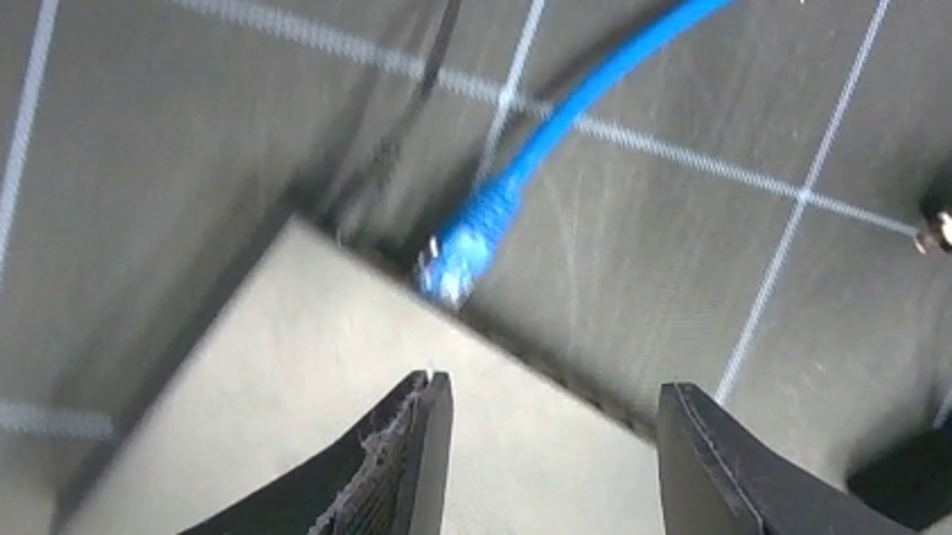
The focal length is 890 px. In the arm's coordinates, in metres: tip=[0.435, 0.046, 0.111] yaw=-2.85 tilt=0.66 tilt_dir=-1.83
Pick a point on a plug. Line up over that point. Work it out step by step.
Plug: pixel (461, 253)
Spot straight below the gripper: (430, 253)
Gap right in the picture: about 0.006 m
Gap up in the picture: about 0.000 m
Picture right, in the arm's axes = (cos(yaw), sin(yaw)) = (cos(-2.85), sin(-2.85)) = (-0.958, -0.287)
Picture up, in the arm's axes = (-sin(yaw), cos(yaw)) = (0.287, -0.958)
Move = gap right * picture right + gap up * picture up = 0.006 * (-0.958, -0.287) + 0.000 * (0.287, -0.958) = (-0.006, -0.002) m
Goal = tip + move = (0.435, 0.046) + (-0.006, -0.002) = (0.429, 0.044) m
Distance to move = sqrt((-0.006)^2 + (-0.002)^2) = 0.006 m
Lined up to begin with (within 0.02 m)? 0.006 < 0.02, so yes
